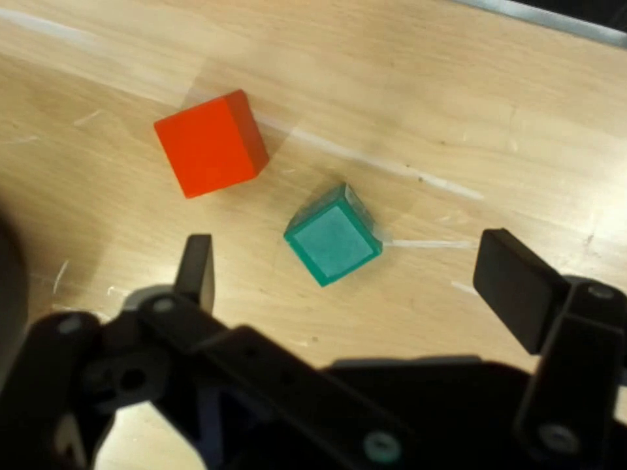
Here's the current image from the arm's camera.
So which is further, the surface at <577, 44> or the surface at <96, 34>? Answer: surface at <96, 34>
Determine whether the surface at <531, 101> or the surface at <20, 405> is closer to the camera. Answer: surface at <20, 405>
camera to the surface at <364, 426> longer than camera to the surface at <364, 143>? Answer: No
The surface at <232, 156> from the surface at <364, 426>, distance? Measure in inches. Leave out the unit. Answer: 6.6
What's the distance from my viewpoint to the surface at <232, 156>? Measure in inches. Leave out the unit. Answer: 8.6
